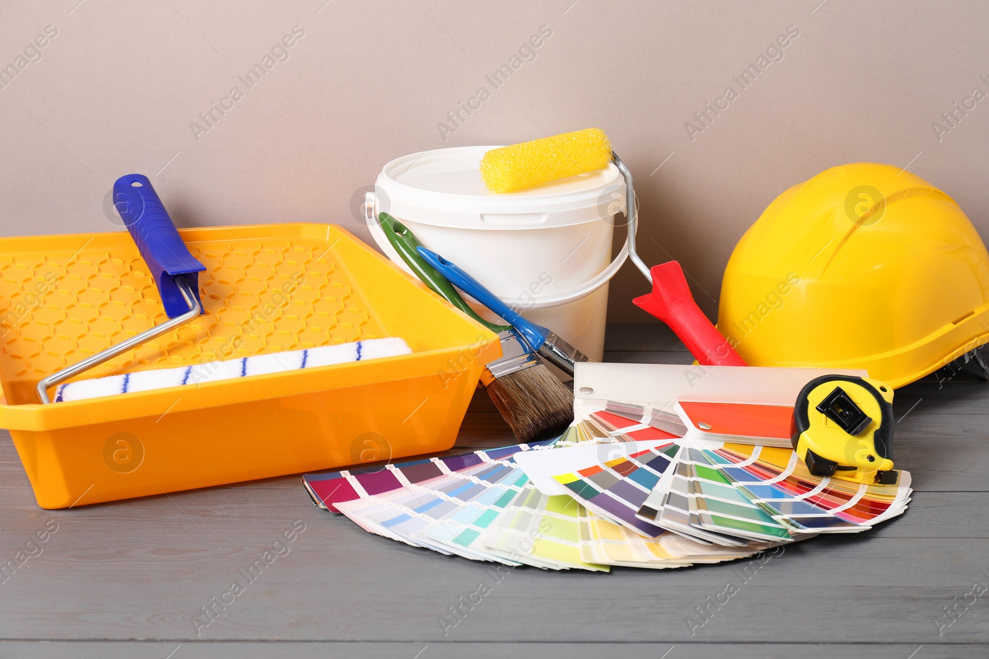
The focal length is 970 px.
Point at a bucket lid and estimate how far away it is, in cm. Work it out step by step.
Location: (482, 207)
Edge pixels: (375, 186), (622, 202)
Size in pixels = √((622 - 375)² + (202 - 186)²) = 248 px
Actual size ≈ 19.6 cm
Depth = focal length · actual size / size in pixels = 970 · 19.6 / 248 = 76.7 cm
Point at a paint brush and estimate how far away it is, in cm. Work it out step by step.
Location: (515, 362)
Edge pixels: (383, 212), (561, 432)
Size in pixels = √((561 - 383)² + (432 - 212)²) = 283 px
Actual size ≈ 21.5 cm
Depth = focal length · actual size / size in pixels = 970 · 21.5 / 283 = 73.7 cm
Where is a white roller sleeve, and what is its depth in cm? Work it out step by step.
Location: (232, 367)
Edge pixels: (57, 394), (408, 347)
Size in pixels = √((408 - 57)² + (394 - 347)²) = 354 px
Actual size ≈ 26.5 cm
Depth = focal length · actual size / size in pixels = 970 · 26.5 / 354 = 72.6 cm
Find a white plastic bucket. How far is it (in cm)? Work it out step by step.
Location: (512, 235)
Edge pixels: (380, 174), (607, 281)
Size in pixels = √((607 - 380)² + (281 - 174)²) = 251 px
Actual size ≈ 20.1 cm
Depth = focal length · actual size / size in pixels = 970 · 20.1 / 251 = 77.7 cm
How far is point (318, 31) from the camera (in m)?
0.870
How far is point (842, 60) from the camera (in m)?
0.889
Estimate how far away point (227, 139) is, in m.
0.901
